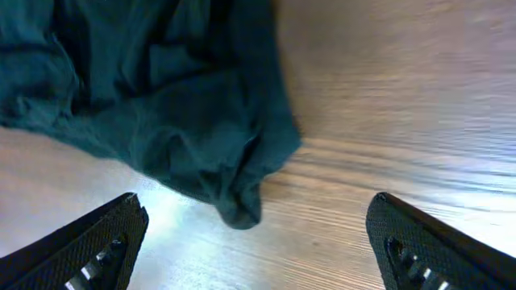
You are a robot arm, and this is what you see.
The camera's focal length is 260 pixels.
Operator: The grey-blue garment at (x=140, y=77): lateral and vertical shift needed to align the TCP? Answer in cm. Round it.
Robot: left: 9 centimeters, up: 3 centimeters
Operator: Give the depth of the grey-blue garment relative to the camera. Answer in cm. Round it.
Robot: approx. 20 centimeters
